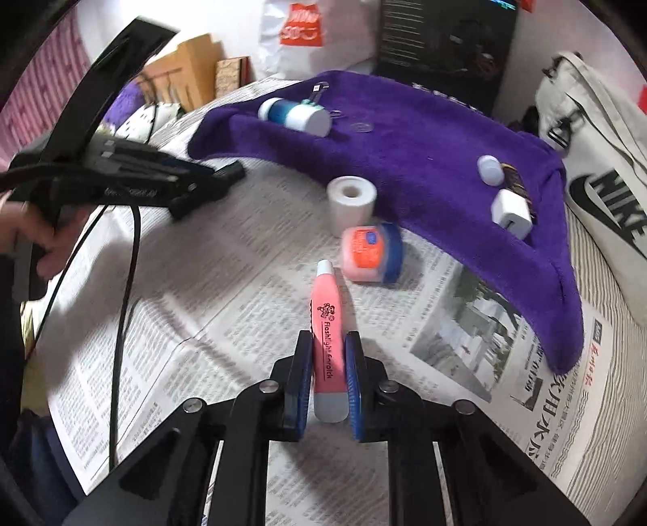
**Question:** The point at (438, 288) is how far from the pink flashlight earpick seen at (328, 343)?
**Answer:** About 0.078 meters

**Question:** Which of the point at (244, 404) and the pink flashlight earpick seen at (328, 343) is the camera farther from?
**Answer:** The pink flashlight earpick seen at (328, 343)

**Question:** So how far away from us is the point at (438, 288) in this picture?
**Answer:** About 0.144 meters

